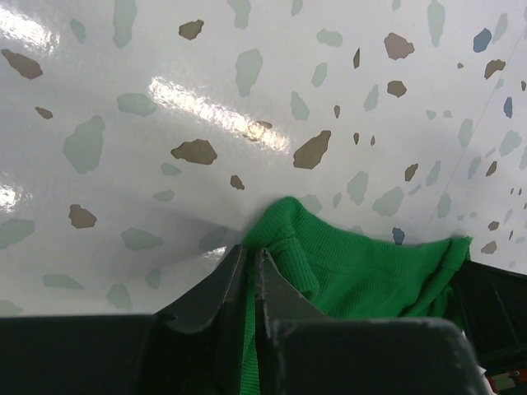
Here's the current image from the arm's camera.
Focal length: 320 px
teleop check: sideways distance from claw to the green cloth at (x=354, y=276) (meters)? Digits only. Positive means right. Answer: +0.061
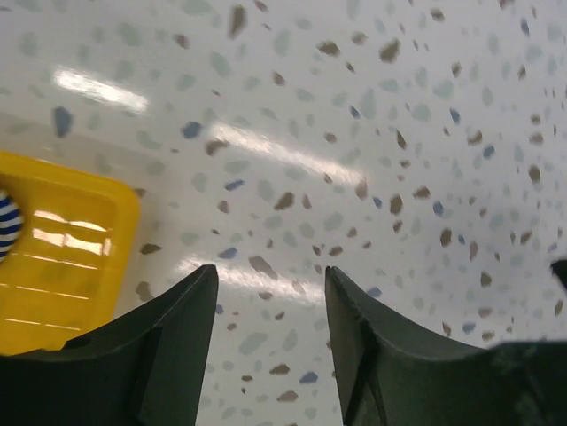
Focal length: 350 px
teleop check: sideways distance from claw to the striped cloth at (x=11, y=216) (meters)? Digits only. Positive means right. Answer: -0.178
